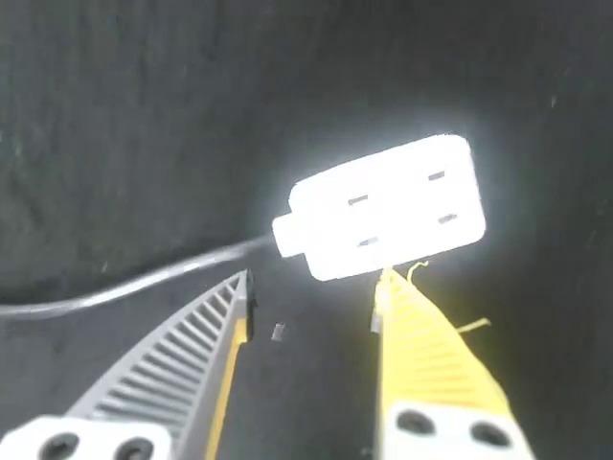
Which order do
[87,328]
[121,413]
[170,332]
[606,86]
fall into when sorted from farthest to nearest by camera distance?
[87,328]
[606,86]
[170,332]
[121,413]

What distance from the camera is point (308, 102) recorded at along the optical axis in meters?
0.144

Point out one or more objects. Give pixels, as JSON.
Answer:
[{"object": "white outlet block", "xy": [384, 205]}]

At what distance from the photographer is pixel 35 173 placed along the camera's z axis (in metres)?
0.152

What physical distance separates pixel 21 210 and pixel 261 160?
8.7cm

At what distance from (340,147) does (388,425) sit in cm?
9.3

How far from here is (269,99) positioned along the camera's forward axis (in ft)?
0.472

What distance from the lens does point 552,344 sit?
15.0 cm

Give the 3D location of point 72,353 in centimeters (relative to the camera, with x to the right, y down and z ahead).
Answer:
(-8.1, 4.7, 15.9)

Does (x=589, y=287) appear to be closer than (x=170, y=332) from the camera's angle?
No

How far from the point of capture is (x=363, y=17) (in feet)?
0.456

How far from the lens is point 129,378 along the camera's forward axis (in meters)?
0.087

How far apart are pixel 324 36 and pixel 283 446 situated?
143 mm

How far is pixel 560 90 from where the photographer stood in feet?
0.455

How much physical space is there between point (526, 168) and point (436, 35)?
5.2 cm

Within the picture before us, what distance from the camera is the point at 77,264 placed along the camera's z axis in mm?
155

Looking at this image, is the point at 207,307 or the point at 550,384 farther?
the point at 550,384

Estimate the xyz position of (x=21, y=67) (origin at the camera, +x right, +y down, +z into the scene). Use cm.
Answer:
(-9.2, -5.3, 14.7)
